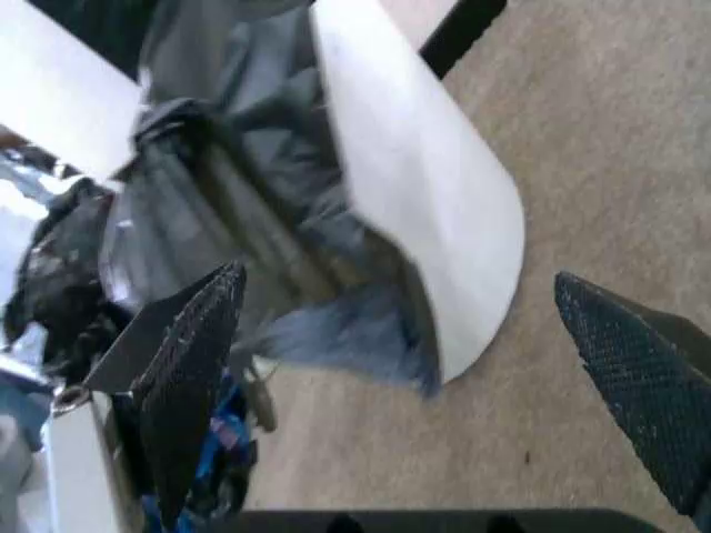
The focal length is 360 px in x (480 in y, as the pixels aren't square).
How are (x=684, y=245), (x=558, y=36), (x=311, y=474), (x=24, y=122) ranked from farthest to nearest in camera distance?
(x=24, y=122), (x=311, y=474), (x=558, y=36), (x=684, y=245)

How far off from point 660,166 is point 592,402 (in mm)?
144

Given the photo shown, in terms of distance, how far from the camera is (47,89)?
2.252 ft

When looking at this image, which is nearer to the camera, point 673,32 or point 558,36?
point 673,32

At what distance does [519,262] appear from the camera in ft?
1.07

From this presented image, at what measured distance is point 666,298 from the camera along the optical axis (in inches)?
9.31

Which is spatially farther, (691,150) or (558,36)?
(558,36)

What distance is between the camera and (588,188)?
0.31 meters

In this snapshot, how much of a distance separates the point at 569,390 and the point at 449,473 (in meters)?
0.12

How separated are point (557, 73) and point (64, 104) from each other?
0.86 m

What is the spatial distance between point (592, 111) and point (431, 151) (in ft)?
0.59

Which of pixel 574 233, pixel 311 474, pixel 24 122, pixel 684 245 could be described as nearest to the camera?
pixel 684 245

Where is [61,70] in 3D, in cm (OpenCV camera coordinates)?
(-53.4, -27.3, 65.3)

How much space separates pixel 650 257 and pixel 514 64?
0.26 metres

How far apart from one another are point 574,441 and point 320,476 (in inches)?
13.47

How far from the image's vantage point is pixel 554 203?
1.091 ft

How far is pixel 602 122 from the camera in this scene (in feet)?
1.04

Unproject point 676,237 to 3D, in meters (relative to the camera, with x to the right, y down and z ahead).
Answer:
(0.222, -0.016, 0.243)

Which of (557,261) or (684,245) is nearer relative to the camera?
(684,245)

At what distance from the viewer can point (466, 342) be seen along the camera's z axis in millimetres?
325

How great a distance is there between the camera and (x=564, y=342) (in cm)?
28.3

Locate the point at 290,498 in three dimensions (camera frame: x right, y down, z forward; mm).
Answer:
(-94, 264, 549)

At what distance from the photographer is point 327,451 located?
0.51 metres
